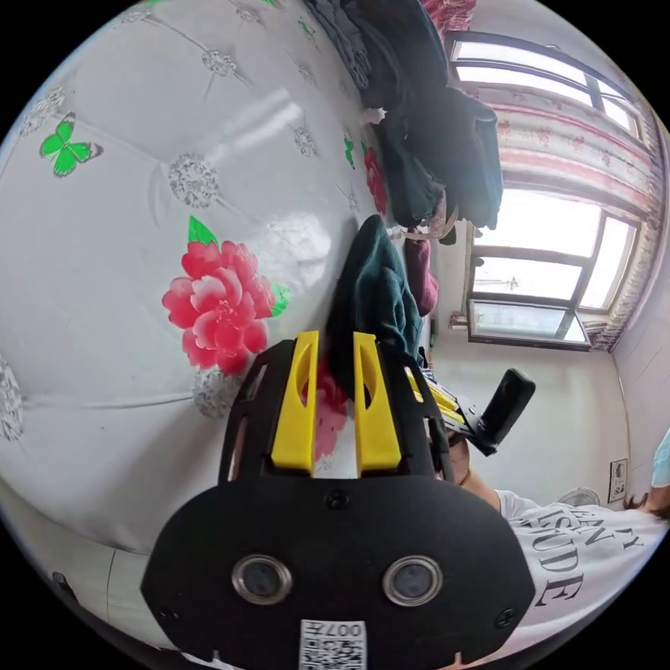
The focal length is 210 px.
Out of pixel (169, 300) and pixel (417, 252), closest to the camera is pixel (169, 300).
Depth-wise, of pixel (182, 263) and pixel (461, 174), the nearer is pixel (182, 263).
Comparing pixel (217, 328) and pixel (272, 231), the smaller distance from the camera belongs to pixel (217, 328).
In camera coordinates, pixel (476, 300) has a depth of 2.175 metres.
